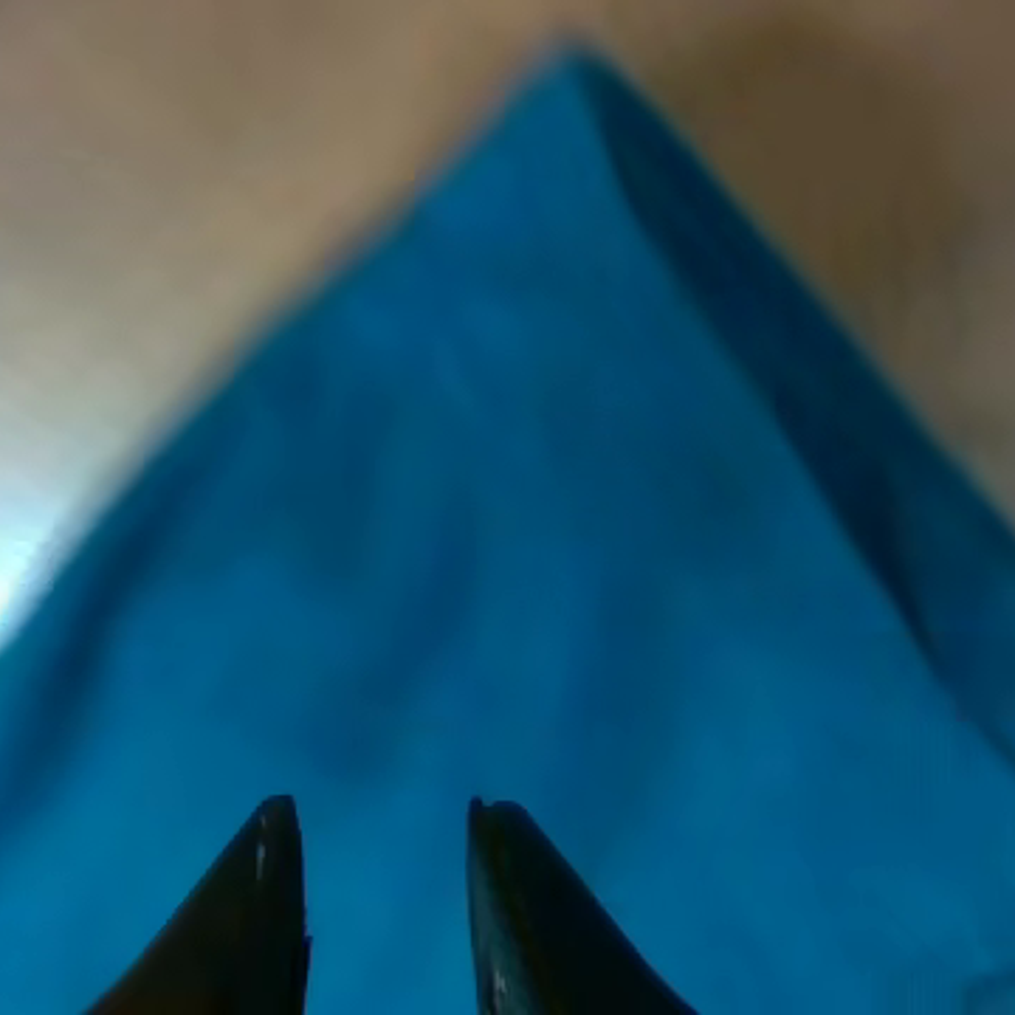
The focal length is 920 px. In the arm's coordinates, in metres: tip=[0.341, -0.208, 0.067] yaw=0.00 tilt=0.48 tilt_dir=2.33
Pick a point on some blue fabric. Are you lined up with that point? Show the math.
Blue fabric: at (556, 551)
Spot straight below the gripper: (548, 666)
Error right in the picture ≈ 0.002 m
Error up in the picture ≈ 0.021 m
Picture right, in the arm's axes = (cos(yaw), sin(yaw)) = (cos(0.00), sin(0.00)) = (1.000, 0.000)
Picture up, in the arm's axes = (-sin(yaw), cos(yaw)) = (0.000, 1.000)
Move = error right · picture right + error up · picture up = 0.002 · (1.000, 0.000) + 0.021 · (0.000, 1.000) = (0.002, 0.021) m
Target = tip + move = (0.341, -0.208) + (0.002, 0.021) = (0.343, -0.187) m
Distance to move = √(0.002² + 0.021²) = 0.021 m
Lined up (within 0.02 m)? 0.021 ≥ 0.02, so no
